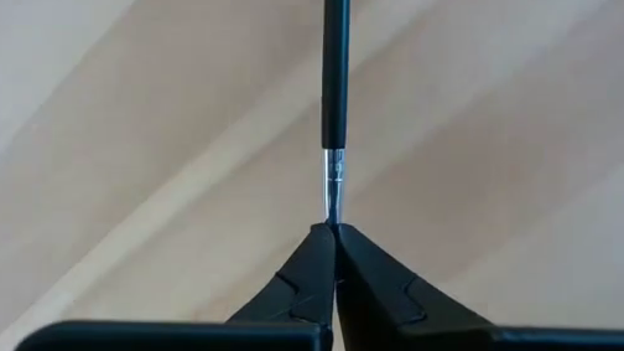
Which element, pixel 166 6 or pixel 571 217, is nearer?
pixel 166 6

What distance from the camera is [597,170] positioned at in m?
0.13

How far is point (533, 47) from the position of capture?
4.77 inches

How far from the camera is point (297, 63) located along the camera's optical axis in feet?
0.40

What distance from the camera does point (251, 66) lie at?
12.3cm

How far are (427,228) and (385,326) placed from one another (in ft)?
0.27

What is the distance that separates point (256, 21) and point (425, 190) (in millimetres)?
76

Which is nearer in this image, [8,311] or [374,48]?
[374,48]

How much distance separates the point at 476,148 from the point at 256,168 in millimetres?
71

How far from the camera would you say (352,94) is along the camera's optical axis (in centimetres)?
12.6

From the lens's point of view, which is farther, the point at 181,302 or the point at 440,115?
the point at 181,302

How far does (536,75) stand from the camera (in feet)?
0.41

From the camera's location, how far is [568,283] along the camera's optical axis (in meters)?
0.15

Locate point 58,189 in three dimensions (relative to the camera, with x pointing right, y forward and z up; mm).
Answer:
(-89, 136, -5)

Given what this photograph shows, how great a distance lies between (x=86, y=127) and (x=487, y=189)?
0.442 feet

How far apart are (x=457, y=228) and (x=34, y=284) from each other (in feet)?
0.52

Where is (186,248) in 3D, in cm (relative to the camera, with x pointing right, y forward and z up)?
(-4.6, 14.3, -2.6)

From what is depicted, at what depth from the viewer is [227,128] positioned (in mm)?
129

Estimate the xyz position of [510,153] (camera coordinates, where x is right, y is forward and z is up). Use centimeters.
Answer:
(6.4, 13.1, 0.7)

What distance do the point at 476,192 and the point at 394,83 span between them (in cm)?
4.6

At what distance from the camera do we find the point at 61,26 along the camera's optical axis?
4.70 inches
